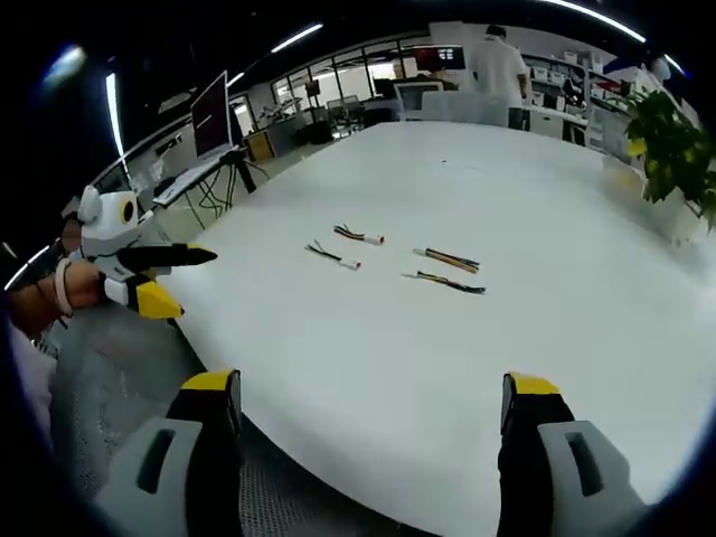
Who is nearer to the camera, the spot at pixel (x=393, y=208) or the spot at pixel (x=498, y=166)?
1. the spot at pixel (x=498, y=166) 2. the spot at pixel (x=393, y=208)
2
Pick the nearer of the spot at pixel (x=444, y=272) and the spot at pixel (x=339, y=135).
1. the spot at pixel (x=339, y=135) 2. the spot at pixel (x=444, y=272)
2
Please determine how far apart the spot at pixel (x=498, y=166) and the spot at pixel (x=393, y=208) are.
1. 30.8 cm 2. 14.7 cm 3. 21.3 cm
1
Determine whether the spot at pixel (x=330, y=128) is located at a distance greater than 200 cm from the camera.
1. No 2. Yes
2
